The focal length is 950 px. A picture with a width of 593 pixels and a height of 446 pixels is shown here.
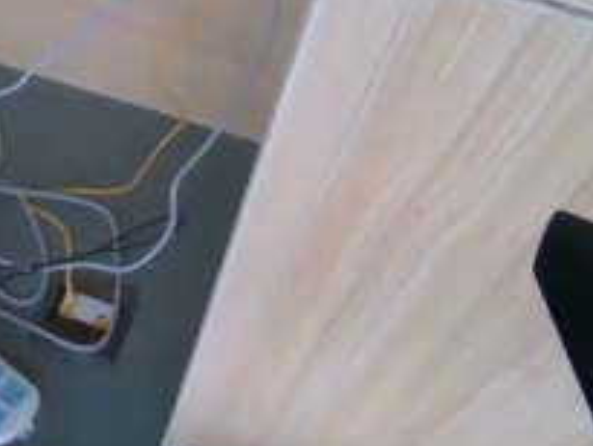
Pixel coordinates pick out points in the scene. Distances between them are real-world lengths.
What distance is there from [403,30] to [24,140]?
2.511ft

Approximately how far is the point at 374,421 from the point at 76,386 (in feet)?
1.208

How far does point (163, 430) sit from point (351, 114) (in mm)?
596

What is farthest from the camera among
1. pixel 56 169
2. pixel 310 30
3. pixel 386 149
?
pixel 56 169

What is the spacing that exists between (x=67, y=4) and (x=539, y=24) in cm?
74.8

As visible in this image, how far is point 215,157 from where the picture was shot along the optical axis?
1.188 m

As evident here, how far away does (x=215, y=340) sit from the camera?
755 mm

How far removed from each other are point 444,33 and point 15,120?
793 mm

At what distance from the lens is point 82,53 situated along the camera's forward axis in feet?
3.770

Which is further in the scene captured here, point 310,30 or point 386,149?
point 386,149

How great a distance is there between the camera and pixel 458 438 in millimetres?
797

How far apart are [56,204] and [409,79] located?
2.299 ft

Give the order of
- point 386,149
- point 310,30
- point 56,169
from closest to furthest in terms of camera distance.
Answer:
1. point 310,30
2. point 386,149
3. point 56,169

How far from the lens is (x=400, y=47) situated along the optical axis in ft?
1.582

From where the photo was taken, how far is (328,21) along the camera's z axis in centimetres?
47.7

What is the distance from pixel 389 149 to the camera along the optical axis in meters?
0.539

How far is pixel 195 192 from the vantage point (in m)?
1.161

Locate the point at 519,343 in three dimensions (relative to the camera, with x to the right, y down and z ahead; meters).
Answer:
(0.141, 0.079, 0.666)

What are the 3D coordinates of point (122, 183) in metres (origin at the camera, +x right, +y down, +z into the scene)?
(-0.208, -0.047, 1.143)

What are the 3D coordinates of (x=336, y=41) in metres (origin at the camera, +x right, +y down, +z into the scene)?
(0.017, -0.087, 0.486)

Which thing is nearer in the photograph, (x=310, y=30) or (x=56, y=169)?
(x=310, y=30)

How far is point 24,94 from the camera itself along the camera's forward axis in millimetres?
1170
